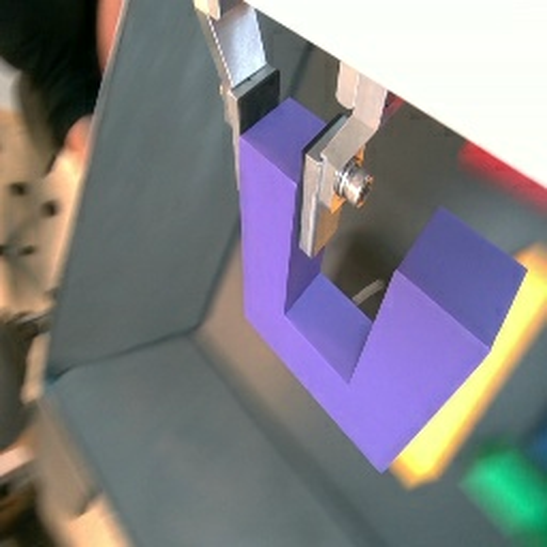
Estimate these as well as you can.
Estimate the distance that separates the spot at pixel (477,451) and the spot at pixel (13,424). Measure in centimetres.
It's about 165.2 centimetres.
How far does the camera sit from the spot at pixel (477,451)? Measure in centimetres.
Somewhere near 35.6 centimetres.
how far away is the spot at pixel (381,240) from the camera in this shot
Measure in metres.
0.398 metres, roughly.
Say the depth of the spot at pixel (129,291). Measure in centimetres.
The camera is 48.4 centimetres from the spot at pixel (129,291).
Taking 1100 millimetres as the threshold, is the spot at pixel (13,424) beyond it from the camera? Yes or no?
Yes
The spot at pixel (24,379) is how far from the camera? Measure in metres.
1.395 metres, roughly.
